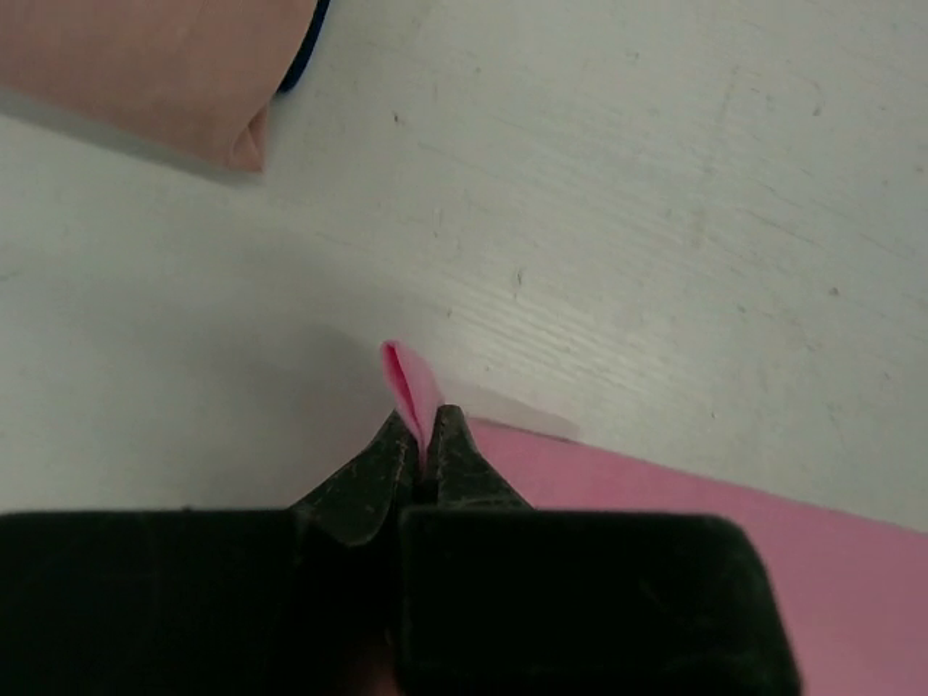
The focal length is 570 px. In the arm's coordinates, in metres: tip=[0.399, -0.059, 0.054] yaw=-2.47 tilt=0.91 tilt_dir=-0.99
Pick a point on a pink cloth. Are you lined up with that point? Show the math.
Pink cloth: pixel (181, 73)
Going straight down, the gripper lands at: (432, 417)
Gap right in the picture ~ -0.063 m
Gap up in the picture ~ 0.087 m
Picture right, in the arm's axes = (cos(yaw), sin(yaw)) = (cos(-2.47), sin(-2.47)) = (-0.783, -0.622)
Picture up, in the arm's axes = (-sin(yaw), cos(yaw)) = (0.622, -0.783)
Move = gap right * picture right + gap up * picture up = -0.063 * (-0.783, -0.622) + 0.087 * (0.622, -0.783) = (0.103, -0.029) m
New position = tip + move = (0.399, -0.059) + (0.103, -0.029) = (0.502, -0.088) m
Length of the move = sqrt(0.103**2 + (-0.029)**2) = 0.107 m
Lined up (within 0.02 m)? 0.107 >= 0.02, so no
